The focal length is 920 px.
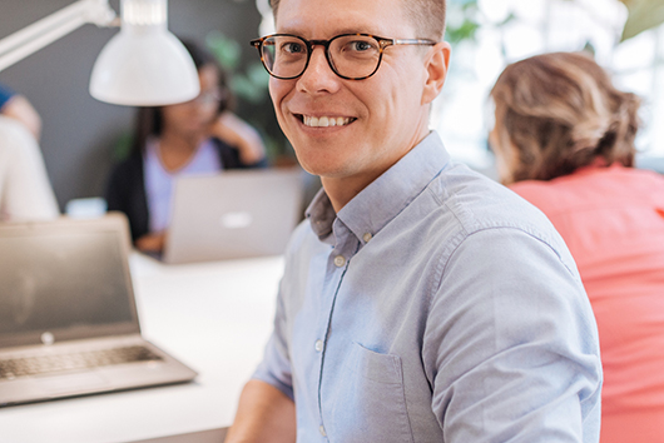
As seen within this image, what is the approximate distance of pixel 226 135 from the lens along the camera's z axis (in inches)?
144

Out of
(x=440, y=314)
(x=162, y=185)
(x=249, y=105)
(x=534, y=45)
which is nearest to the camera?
(x=440, y=314)

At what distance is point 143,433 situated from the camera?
1.36 meters

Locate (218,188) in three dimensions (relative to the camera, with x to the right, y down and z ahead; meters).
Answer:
(-0.30, -0.09, 2.40)

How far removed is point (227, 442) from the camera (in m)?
1.36

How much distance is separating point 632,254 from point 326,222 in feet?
1.92

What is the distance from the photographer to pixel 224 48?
14.1 ft

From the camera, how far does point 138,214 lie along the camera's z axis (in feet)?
10.6

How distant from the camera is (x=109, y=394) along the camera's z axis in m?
1.51

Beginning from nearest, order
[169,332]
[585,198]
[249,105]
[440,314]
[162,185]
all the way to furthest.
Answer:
[440,314], [585,198], [169,332], [162,185], [249,105]

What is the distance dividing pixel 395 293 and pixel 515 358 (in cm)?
19

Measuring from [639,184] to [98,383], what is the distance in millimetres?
1000

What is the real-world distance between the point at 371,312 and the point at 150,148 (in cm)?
238

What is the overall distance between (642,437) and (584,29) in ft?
8.90

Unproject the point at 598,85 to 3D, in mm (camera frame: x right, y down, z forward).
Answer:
(494, -253, 1729)

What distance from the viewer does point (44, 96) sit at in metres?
4.26

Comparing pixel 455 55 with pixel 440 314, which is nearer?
pixel 440 314

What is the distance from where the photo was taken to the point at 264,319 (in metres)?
2.02

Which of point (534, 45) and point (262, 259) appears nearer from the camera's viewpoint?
point (262, 259)

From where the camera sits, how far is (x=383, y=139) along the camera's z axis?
3.53 feet

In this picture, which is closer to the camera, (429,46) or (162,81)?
(429,46)

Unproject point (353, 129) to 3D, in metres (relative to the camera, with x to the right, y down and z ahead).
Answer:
(0.03, -0.11, 1.07)

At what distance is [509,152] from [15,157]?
1608 millimetres
